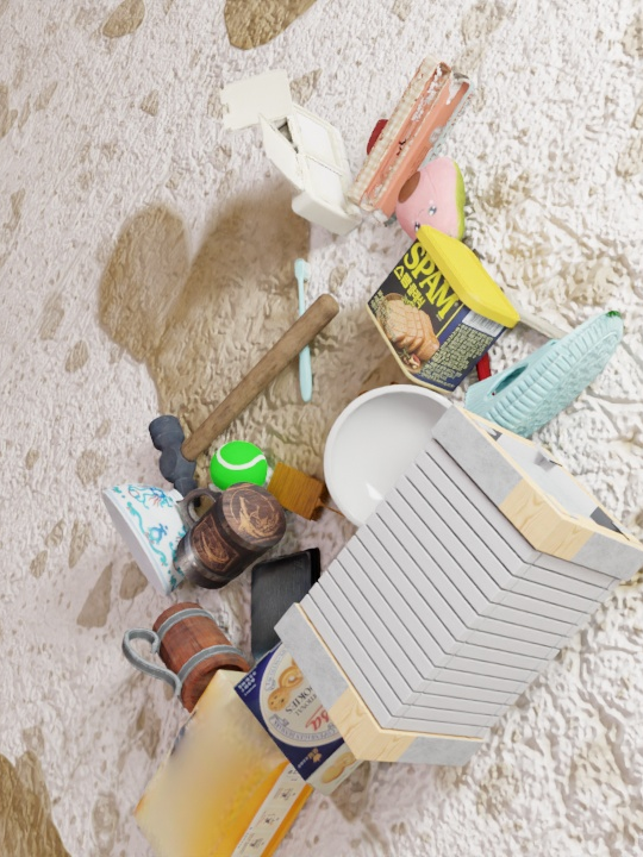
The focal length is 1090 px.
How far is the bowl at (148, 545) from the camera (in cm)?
128.3
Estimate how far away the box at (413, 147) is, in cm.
120.6
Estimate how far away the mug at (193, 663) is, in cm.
118.7
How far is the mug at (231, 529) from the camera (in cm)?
120.6
